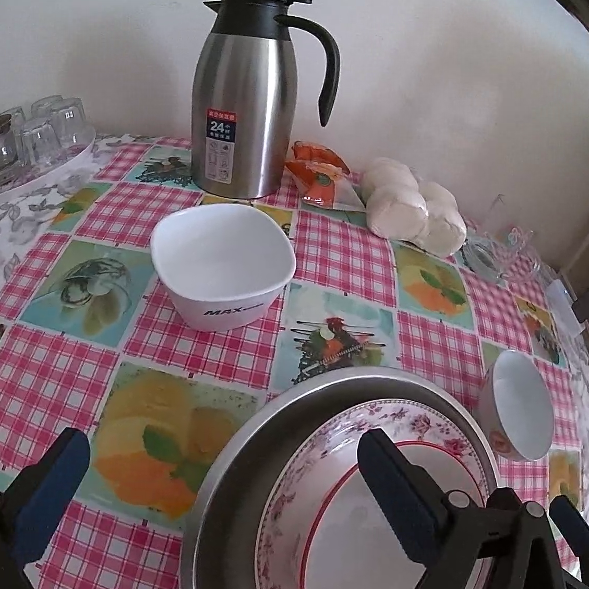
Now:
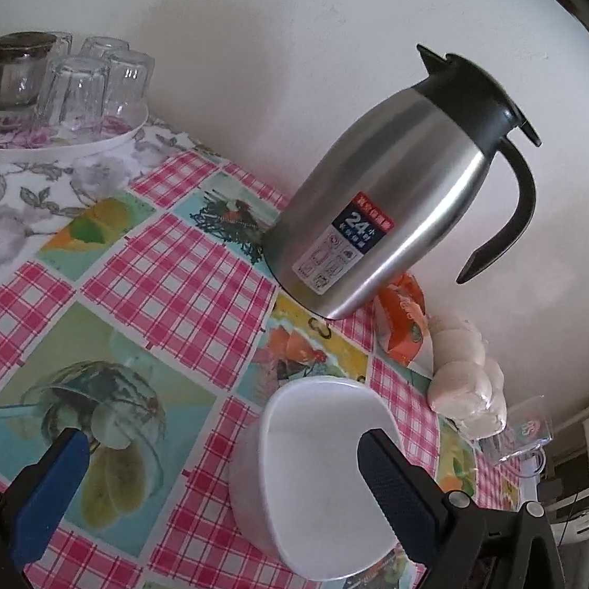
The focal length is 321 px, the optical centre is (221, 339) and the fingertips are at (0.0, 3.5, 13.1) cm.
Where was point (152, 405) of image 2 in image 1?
[121, 269]
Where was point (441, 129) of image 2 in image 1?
[236, 43]
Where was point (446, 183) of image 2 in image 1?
[261, 71]
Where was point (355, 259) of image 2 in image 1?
[231, 148]
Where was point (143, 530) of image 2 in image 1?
[119, 331]
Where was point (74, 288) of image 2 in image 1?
[70, 234]
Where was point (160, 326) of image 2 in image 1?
[122, 233]
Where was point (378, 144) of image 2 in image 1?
[210, 75]
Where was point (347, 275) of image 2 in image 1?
[235, 161]
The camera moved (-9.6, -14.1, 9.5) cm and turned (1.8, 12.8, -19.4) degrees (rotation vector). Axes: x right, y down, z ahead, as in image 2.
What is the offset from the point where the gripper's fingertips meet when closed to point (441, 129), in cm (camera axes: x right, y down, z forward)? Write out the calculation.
Same point in image 1: (236, 43)
Lens distortion: too large to triangulate
Depth by eye: about 14.8 cm
Right of the camera: about 15.5 cm
Down from the camera: about -14.8 cm
Offset = (right, down, depth) - fingertips = (15.5, -14.8, 14.8) - (0.0, 3.5, 13.1) = (15.5, -18.3, 1.7) cm
Between the fingers? no
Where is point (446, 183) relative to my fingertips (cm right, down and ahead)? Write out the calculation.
Same point in image 1: (261, 71)
Lens distortion: too large to triangulate
Depth by eye: about 17.2 cm
Right of the camera: about 16.7 cm
Down from the camera: about -11.5 cm
Offset = (right, down, depth) - fingertips = (16.7, -11.5, 17.2) - (0.0, 3.5, 13.1) = (16.7, -15.0, 4.1) cm
Between the fingers? no
